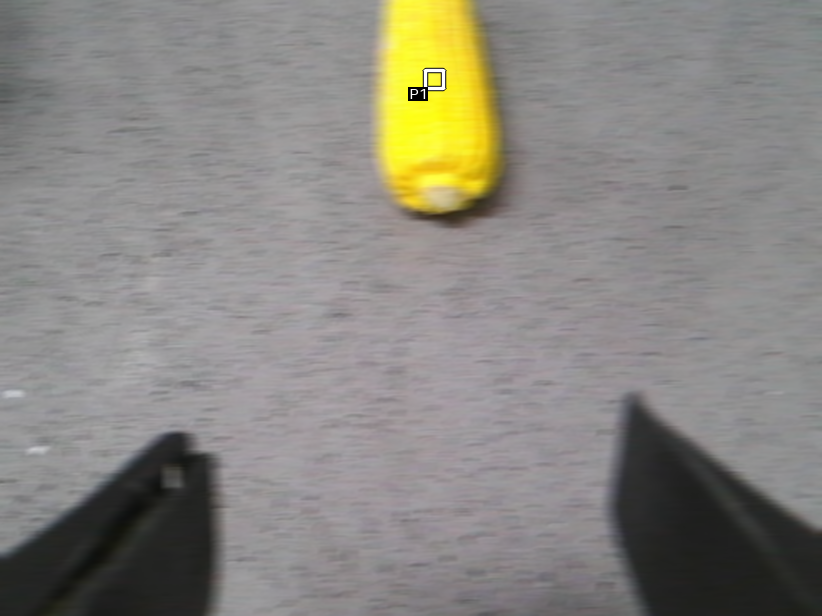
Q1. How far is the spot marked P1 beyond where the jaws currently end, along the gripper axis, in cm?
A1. 23.9 cm.

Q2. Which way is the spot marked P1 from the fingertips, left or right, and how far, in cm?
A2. Right: 1.2 cm.

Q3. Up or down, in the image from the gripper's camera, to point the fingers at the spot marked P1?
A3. Up.

